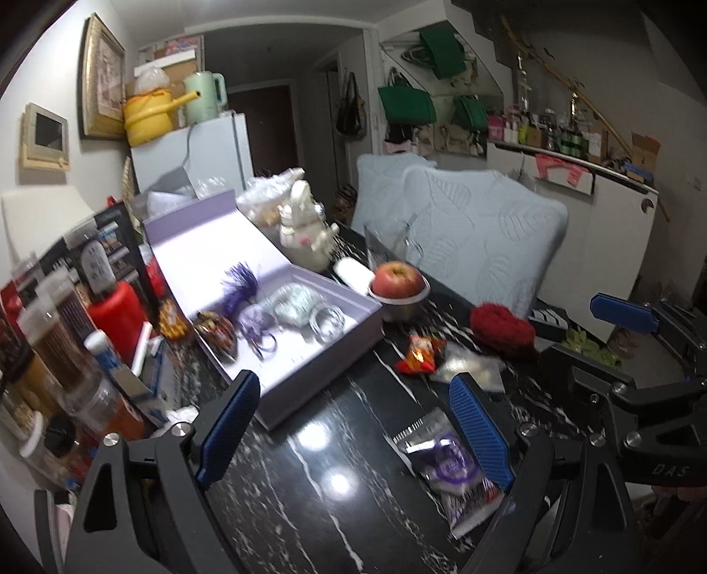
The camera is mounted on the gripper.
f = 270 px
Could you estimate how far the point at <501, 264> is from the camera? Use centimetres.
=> 49.3
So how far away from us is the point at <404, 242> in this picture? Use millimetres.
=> 479
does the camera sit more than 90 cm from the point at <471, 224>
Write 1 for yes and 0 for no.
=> 0
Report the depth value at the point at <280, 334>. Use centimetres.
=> 42.0
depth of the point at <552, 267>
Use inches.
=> 51.6
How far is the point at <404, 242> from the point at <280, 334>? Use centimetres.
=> 26.9
